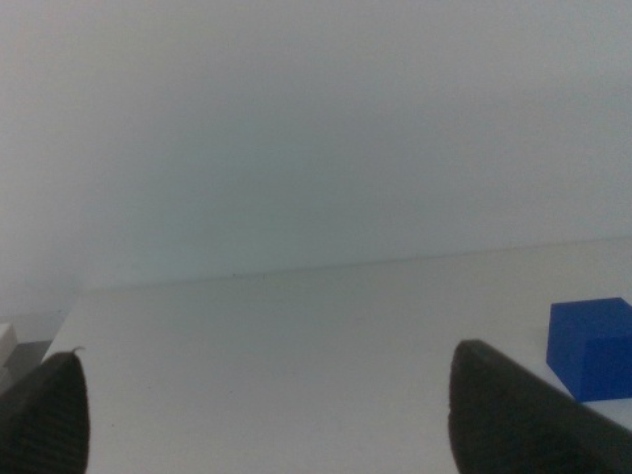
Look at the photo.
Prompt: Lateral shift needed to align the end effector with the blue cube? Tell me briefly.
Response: For the blue cube: 22.7 centimetres right.

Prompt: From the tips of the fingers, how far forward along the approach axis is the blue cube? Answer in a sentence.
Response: The blue cube is 23.3 centimetres ahead.

